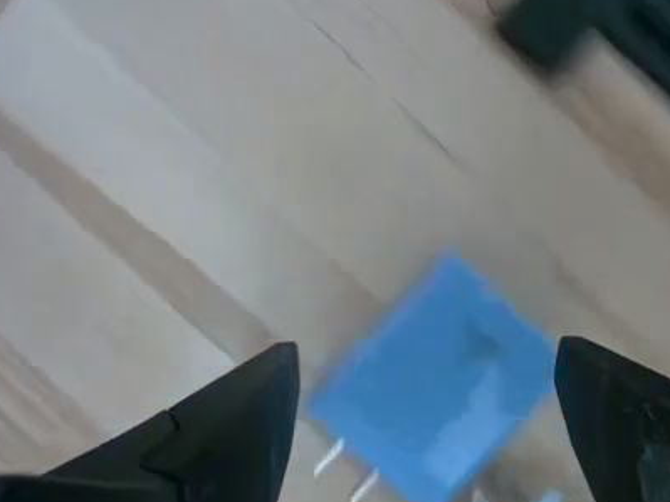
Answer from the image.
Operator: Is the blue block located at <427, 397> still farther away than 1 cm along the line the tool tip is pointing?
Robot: yes
